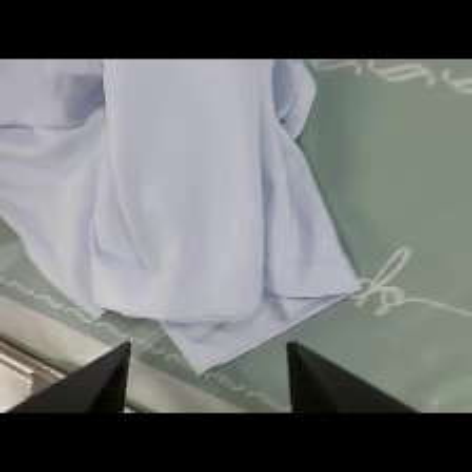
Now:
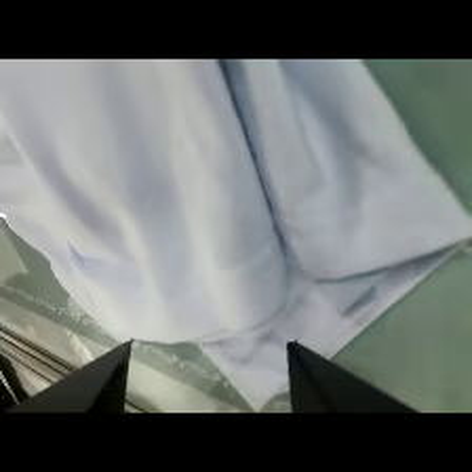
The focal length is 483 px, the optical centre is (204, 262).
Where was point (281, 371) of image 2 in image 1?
[219, 348]
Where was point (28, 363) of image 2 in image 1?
out of view
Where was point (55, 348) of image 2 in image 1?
out of view
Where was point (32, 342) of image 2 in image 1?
out of view
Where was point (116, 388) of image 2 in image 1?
on the gripper
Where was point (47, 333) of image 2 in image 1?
out of view
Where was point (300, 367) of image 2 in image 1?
on the gripper
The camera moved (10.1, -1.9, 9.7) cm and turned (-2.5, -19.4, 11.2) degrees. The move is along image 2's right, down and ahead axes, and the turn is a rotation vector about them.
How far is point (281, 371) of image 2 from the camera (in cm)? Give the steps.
Same point in image 1: (219, 348)
Lens distortion: small
Without the rotation = (219, 348) rotated by (2.5, 19.4, -11.2) degrees = (406, 310)
Parallax in x = 406 - 281 = 125 px
Pixels from centre = 406 - 204 = 202 px
Depth = (focal length · move right - pixels from centre · move ahead) / parallax = (483 · 10.1 - 202 · 9.7) / 125 = (4878.3 - 1959.4) / 125 = 2918.9 / 125 = 23.4 cm
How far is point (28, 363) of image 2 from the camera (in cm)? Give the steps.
Same point in image 1: out of view, so can't triangulate
Depth by eye ≈ 48.9 cm
